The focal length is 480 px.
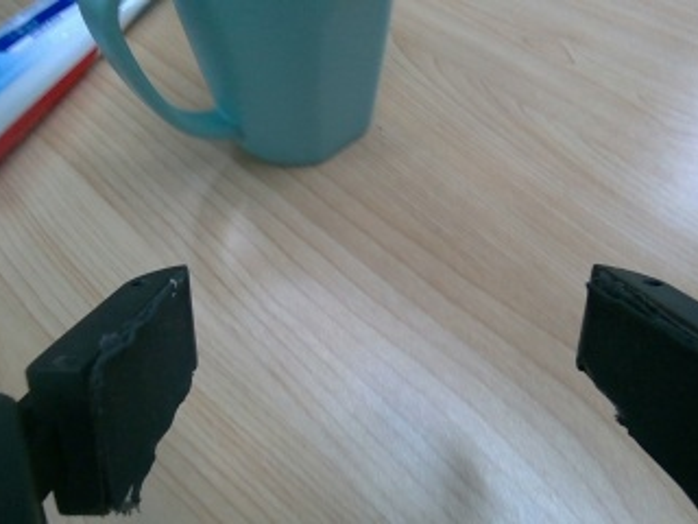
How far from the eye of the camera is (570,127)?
227mm

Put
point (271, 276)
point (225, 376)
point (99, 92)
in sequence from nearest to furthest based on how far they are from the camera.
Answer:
point (225, 376), point (271, 276), point (99, 92)

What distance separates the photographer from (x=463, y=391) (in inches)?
6.25

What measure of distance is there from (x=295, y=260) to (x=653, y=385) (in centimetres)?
13.5

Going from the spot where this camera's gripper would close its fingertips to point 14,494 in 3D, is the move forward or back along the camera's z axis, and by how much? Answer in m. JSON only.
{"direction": "back", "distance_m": 0.066}

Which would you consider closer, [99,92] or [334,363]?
[334,363]

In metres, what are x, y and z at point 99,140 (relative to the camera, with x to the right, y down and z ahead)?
(-0.119, -0.058, 0.223)

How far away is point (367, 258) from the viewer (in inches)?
7.37

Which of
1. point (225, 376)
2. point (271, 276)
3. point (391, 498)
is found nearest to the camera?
point (391, 498)

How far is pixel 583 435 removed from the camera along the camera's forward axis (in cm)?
15.1

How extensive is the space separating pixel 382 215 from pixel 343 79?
0.182ft

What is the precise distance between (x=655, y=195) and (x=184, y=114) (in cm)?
19.9

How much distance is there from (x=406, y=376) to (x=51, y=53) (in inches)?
8.81

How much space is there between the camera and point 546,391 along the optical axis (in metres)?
0.159

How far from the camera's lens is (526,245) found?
0.625 feet

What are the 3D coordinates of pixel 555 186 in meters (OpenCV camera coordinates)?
(0.090, -0.033, 0.208)

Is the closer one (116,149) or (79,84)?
(116,149)

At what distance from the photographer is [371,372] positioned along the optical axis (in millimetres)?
162

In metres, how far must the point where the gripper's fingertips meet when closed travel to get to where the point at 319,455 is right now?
0.067

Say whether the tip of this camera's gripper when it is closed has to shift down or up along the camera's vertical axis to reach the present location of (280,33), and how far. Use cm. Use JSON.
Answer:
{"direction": "up", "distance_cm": 8.1}

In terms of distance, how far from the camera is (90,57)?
24.6 cm

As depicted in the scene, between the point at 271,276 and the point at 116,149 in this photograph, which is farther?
the point at 116,149

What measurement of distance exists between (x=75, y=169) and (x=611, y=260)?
23.3 cm

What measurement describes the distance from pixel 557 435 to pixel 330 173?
0.135m

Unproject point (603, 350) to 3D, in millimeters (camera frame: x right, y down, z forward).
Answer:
(44, 15, 82)

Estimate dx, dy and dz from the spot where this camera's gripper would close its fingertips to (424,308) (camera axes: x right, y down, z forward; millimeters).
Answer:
(20, 11, 63)

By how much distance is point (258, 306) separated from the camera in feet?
0.577
